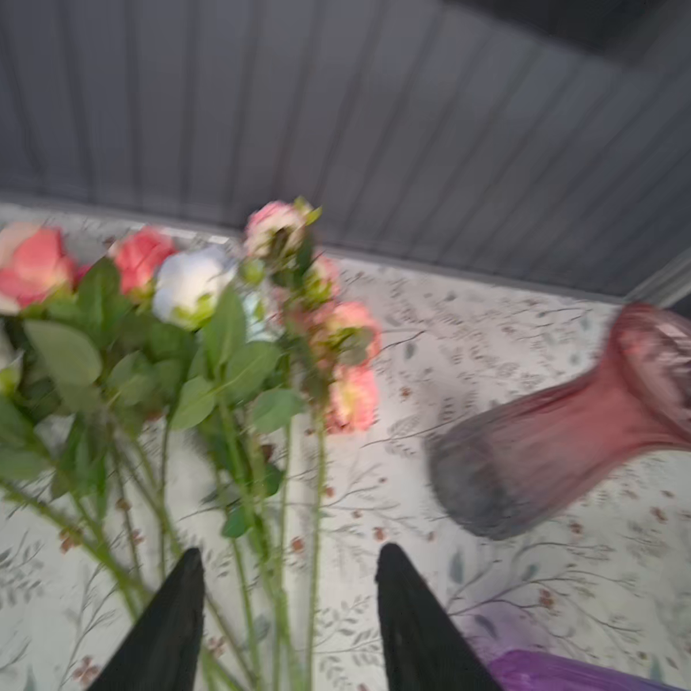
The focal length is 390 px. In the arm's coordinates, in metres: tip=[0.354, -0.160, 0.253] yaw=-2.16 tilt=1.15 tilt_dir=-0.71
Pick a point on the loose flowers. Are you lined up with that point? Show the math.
Loose flowers: pixel (121, 359)
Where the gripper would land if lowered vertically: (202, 639)
Gap right in the picture ≈ -0.094 m
Gap up in the picture ≈ 0.174 m
Picture right, in the arm's axes = (cos(yaw), sin(yaw)) = (cos(-2.16), sin(-2.16)) = (-0.556, -0.831)
Picture up, in the arm's axes = (-sin(yaw), cos(yaw)) = (0.831, -0.556)
Move = gap right × picture right + gap up × picture up = -0.094 × (-0.556, -0.831) + 0.174 × (0.831, -0.556) = (0.197, -0.019) m
New position = tip + move = (0.354, -0.160) + (0.197, -0.019) = (0.551, -0.179) m
Length of the move = √(0.197² + (-0.019)²) = 0.198 m
Lined up (within 0.02 m)? 0.198 ≥ 0.02, so no
